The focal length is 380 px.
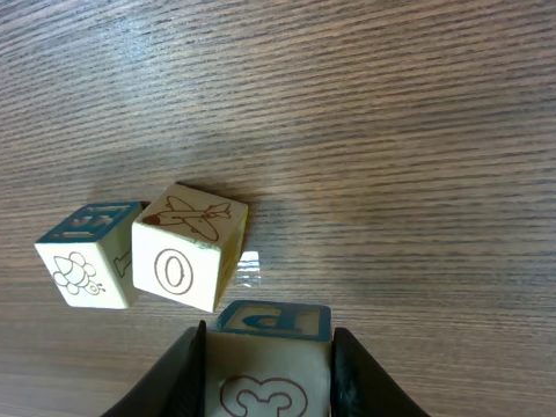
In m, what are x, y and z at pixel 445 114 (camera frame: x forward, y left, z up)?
(0.109, -0.048, 0.027)

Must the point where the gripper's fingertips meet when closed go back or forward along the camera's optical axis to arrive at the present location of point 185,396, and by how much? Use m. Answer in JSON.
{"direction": "back", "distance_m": 0.024}

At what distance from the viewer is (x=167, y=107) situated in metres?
0.13

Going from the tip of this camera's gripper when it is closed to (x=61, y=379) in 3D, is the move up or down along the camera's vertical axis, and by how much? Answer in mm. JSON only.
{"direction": "down", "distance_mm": 77}

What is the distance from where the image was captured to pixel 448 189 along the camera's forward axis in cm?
11.9

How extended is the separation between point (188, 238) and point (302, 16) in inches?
2.88

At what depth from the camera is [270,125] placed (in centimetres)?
12.3

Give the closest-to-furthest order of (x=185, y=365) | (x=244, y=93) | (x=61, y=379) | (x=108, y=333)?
(x=185, y=365) < (x=244, y=93) < (x=108, y=333) < (x=61, y=379)

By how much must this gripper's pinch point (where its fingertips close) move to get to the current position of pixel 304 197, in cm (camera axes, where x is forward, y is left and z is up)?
(3.8, -1.2, 3.8)

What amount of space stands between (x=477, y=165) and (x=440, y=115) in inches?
0.77

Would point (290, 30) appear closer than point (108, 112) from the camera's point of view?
Yes

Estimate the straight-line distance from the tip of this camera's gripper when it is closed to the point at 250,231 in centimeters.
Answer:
5.7

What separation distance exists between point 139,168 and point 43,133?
42 mm

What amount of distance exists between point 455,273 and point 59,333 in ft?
0.69

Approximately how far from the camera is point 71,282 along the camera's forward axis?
0.14 metres

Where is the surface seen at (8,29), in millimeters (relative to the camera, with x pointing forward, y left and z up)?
(127, 94, 62)

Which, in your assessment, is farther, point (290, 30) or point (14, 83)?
point (14, 83)

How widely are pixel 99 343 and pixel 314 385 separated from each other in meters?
0.17

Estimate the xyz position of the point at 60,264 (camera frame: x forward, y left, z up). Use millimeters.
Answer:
(133, 79, -20)

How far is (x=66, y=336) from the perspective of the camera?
0.21 meters

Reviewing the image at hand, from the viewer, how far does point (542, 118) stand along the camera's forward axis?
0.10 metres

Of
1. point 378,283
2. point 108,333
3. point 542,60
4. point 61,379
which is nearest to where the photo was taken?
point 542,60

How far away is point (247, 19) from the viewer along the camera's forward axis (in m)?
0.11

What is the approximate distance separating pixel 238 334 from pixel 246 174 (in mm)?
64

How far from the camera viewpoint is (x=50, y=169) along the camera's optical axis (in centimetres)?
15.4

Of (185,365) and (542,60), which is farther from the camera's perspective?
(542,60)

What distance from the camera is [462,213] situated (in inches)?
4.81
